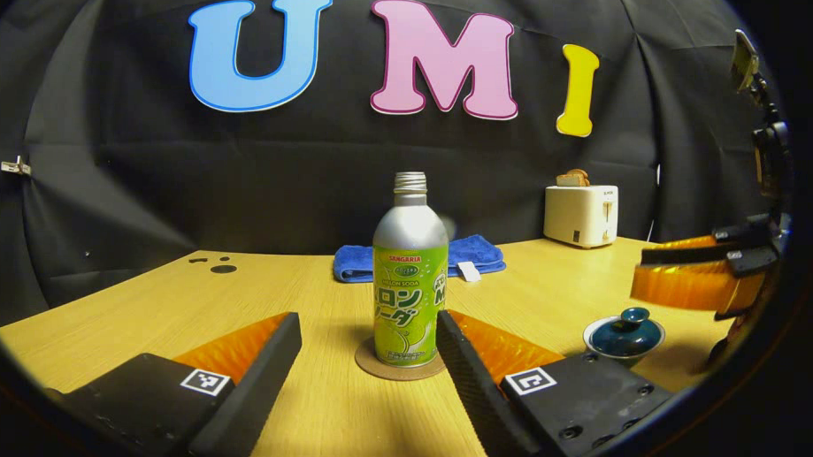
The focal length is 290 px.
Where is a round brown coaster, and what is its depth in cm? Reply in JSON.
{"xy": [400, 369], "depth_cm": 19.8}
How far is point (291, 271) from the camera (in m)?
0.47
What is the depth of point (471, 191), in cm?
63.1
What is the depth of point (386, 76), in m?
0.55
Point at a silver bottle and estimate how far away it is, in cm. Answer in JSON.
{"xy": [410, 278], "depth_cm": 19.8}
